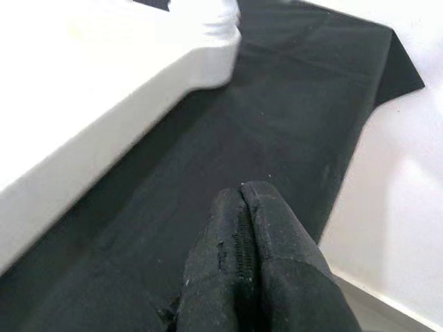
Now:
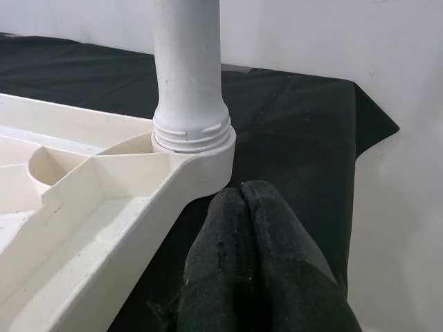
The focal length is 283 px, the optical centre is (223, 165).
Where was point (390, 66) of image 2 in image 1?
[437, 16]
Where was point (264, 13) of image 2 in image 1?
out of view
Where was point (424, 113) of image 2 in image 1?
out of view
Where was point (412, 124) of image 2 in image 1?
[439, 84]
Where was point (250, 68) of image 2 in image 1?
out of view
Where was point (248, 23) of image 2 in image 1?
out of view
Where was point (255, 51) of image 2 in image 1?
out of view
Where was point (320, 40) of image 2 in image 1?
out of view
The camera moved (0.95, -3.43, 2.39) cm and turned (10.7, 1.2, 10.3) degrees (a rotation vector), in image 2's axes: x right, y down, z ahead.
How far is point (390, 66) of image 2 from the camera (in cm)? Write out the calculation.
Match in image 1: (437, 16)
Lens distortion: small
With the camera's turn undone = (437, 16) rotated by (-10.7, -1.2, -10.3) degrees = (388, 49)
Disparity in y = 49 - 66 = -17 px
Pixels from centre = 49 - 165 = -116 px
Depth = (focal length · move down - pixels from centre · move ahead) / disparity = (283 · (-3.43) - (-116) · 2.39) / (-17) = (-970.69 - (-277.24)) / (-17) = -693.45 / (-17) = 40.8 cm
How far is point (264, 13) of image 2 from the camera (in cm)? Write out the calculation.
Match in image 1: out of view, so can't triangulate
Estimated depth ≈ 44.2 cm
